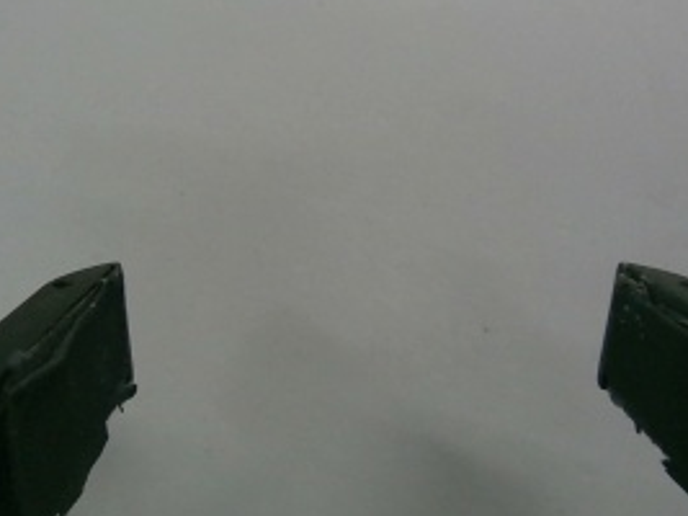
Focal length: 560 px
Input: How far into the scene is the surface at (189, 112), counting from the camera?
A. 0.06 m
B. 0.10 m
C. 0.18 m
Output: C. 0.18 m
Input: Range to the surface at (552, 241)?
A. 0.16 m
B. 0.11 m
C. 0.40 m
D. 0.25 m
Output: A. 0.16 m
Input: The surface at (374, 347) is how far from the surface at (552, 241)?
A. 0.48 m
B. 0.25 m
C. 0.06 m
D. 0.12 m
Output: C. 0.06 m
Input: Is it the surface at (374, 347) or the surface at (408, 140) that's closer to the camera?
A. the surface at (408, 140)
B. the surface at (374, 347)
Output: B. the surface at (374, 347)
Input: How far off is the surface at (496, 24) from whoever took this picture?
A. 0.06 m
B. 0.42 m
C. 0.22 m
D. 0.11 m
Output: C. 0.22 m
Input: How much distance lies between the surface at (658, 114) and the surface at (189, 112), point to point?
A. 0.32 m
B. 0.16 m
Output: B. 0.16 m
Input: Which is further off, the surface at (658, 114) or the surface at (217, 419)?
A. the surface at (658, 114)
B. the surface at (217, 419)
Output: A. the surface at (658, 114)
